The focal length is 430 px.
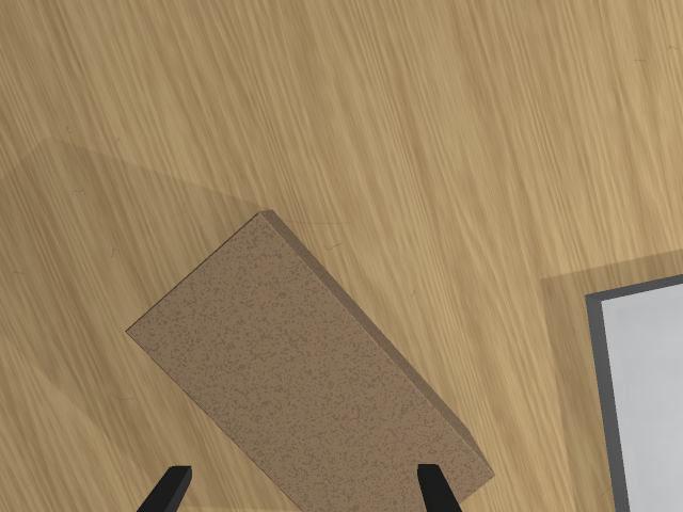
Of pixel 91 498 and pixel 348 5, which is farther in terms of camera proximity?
pixel 91 498

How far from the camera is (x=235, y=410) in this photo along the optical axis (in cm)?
20.8

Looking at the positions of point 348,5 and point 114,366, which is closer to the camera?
point 348,5

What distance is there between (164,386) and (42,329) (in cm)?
7.7

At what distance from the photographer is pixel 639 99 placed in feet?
0.785

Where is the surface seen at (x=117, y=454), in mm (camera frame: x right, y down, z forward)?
(-136, 121, 259)

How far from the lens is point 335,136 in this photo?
9.37 inches

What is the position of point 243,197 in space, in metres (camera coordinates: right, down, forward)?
(-0.055, -0.033, 0.241)

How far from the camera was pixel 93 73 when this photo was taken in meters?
0.231

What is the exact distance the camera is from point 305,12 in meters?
0.229

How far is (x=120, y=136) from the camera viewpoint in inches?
9.27

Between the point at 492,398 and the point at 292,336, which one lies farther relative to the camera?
the point at 492,398

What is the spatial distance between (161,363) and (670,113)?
0.303 meters

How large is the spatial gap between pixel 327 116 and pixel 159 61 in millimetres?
95

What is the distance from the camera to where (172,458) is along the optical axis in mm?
260

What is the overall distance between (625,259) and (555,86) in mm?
108

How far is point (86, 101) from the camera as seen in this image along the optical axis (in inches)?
9.16
